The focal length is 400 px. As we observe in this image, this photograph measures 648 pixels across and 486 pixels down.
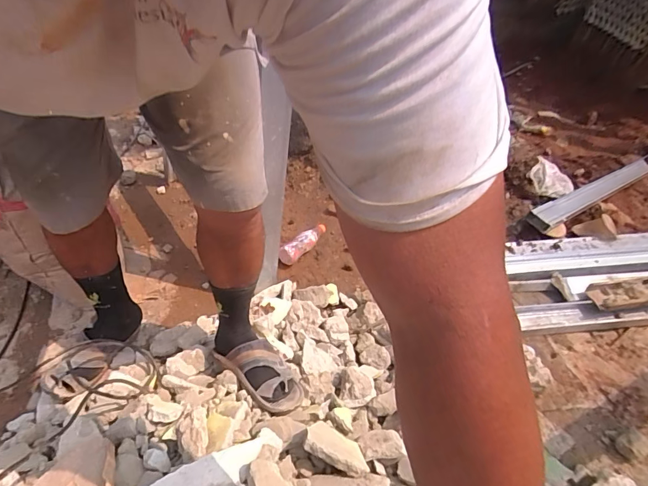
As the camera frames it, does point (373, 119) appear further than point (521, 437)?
No

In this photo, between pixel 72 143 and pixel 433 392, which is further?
pixel 72 143

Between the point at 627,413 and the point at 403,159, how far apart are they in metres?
1.06

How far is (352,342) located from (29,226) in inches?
30.49

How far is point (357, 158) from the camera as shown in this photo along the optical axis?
0.687 ft

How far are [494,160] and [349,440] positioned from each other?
632mm

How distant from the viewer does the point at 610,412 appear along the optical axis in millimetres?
940

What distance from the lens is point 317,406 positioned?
2.566 feet

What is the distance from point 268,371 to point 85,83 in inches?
24.70

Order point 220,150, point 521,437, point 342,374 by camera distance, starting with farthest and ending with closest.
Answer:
point 342,374 > point 220,150 > point 521,437

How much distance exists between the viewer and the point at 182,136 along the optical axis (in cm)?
52.6

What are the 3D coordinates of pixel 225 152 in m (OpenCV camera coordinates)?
(-0.134, -0.122, 0.527)

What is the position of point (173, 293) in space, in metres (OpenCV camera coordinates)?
(-0.413, 0.138, 1.063)

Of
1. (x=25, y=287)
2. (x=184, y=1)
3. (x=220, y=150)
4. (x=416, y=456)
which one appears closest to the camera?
(x=184, y=1)

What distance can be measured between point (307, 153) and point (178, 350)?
903mm

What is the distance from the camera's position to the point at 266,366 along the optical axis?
2.561 ft

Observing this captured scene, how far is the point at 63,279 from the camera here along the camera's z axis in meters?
0.91

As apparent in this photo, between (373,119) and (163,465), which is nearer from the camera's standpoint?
(373,119)

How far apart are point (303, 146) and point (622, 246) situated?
1.15 m

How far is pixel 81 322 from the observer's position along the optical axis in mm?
950

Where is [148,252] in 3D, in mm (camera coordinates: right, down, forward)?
(-528, 29, 1160)

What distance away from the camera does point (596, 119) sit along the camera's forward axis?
2388mm

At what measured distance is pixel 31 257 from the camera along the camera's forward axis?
0.85 metres
